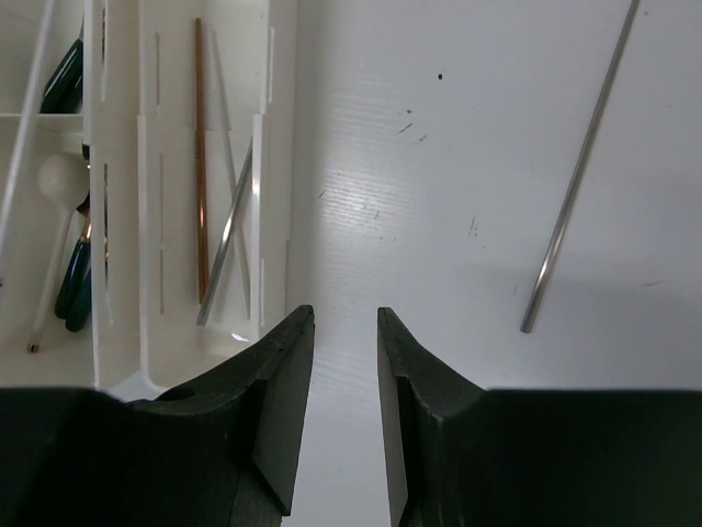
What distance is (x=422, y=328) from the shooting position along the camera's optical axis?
32.7 centimetres

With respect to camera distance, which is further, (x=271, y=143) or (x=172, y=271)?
(x=172, y=271)

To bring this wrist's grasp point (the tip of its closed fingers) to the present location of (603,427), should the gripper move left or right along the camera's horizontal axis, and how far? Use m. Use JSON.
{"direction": "right", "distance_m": 0.024}

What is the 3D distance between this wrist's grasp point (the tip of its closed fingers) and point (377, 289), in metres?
0.184

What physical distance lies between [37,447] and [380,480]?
36.2 cm

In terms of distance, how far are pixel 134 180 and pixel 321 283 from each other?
6.37 inches

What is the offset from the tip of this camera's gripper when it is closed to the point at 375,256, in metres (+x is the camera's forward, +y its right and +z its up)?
(0.181, 0.017, 0.022)

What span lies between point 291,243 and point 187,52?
0.549 feet

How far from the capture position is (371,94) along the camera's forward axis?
12.46 inches

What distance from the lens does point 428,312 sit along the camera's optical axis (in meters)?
0.324

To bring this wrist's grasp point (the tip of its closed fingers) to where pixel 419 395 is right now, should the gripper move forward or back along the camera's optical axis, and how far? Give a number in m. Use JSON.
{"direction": "back", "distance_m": 0.076}

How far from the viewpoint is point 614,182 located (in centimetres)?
28.4

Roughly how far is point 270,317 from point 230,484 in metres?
0.262

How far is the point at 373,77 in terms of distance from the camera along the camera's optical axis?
12.40 inches

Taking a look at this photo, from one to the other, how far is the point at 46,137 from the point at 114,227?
0.457 ft

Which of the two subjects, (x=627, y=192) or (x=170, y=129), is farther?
(x=170, y=129)

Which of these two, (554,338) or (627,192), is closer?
(627,192)

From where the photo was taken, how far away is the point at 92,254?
0.301 metres

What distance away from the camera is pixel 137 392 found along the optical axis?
40.2 centimetres

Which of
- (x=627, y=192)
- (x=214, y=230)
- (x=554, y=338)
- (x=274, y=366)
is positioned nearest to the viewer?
(x=274, y=366)

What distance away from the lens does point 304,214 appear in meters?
0.340

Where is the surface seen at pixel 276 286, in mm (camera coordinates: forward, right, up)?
(329, -64, -20)

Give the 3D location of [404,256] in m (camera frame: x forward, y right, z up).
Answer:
(0.324, 0.033, 0.003)

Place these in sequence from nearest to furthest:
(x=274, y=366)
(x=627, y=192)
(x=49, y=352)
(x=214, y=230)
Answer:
(x=274, y=366), (x=627, y=192), (x=214, y=230), (x=49, y=352)

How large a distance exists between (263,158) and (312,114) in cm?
7.0

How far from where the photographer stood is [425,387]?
3.12 inches

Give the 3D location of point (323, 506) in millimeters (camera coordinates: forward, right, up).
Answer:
(366, -32, -211)
